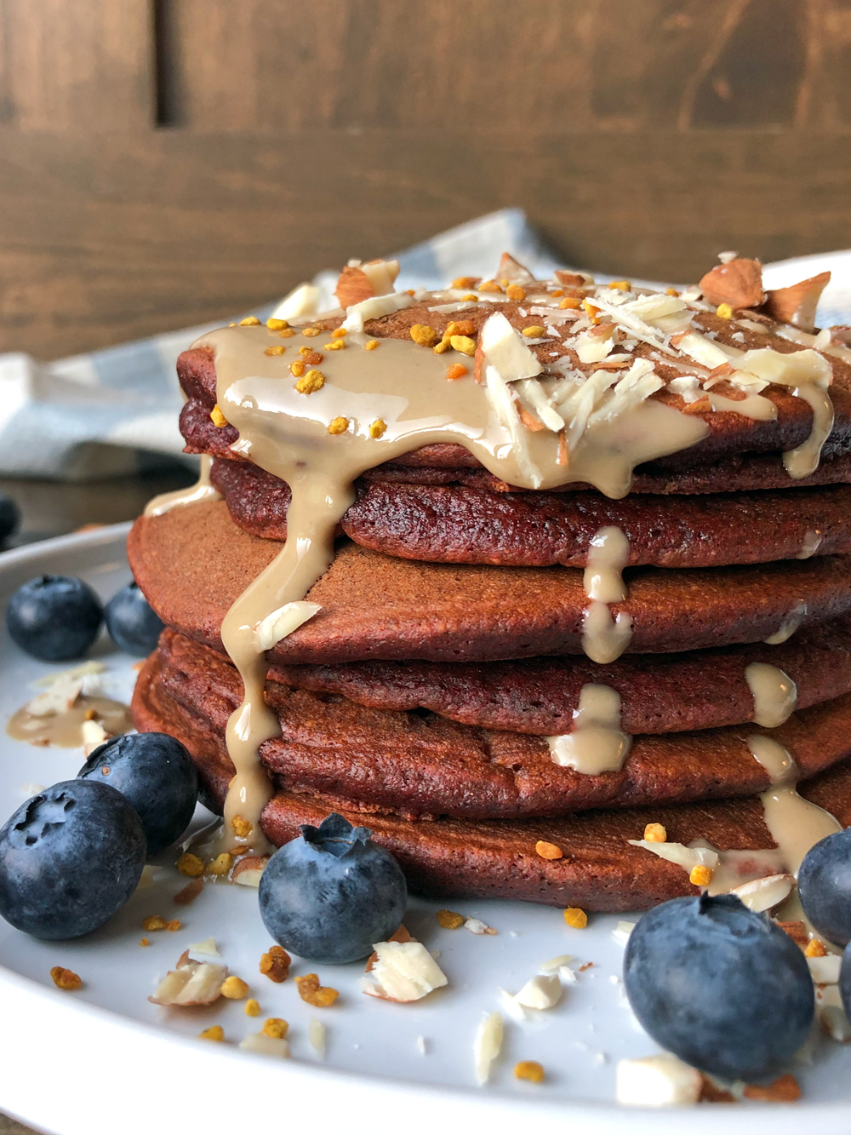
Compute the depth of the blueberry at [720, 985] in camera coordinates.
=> about 13.1 cm
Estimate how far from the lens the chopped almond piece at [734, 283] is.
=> about 18.5 cm
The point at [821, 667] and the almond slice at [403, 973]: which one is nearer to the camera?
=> the almond slice at [403, 973]
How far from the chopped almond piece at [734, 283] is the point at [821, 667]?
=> about 4.6 cm
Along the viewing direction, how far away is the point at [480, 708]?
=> about 16.0 cm
